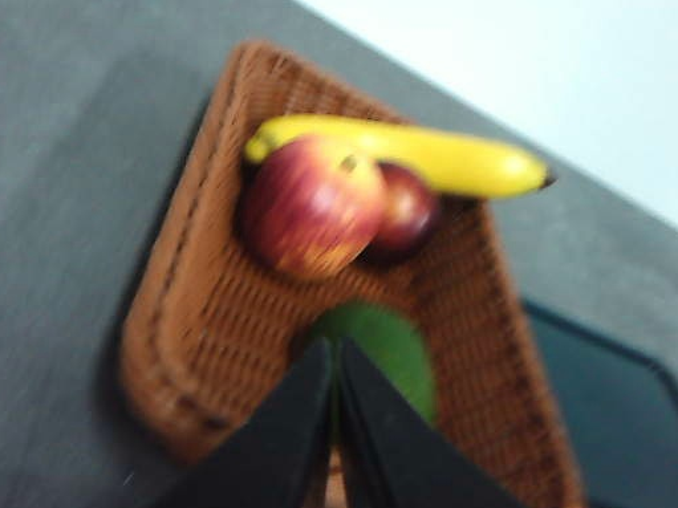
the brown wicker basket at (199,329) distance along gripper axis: 13 centimetres.
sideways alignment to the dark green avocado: 2 centimetres right.
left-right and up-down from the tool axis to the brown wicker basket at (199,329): 6 centimetres left, then 7 centimetres down.
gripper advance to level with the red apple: 17 centimetres.
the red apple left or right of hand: Left.
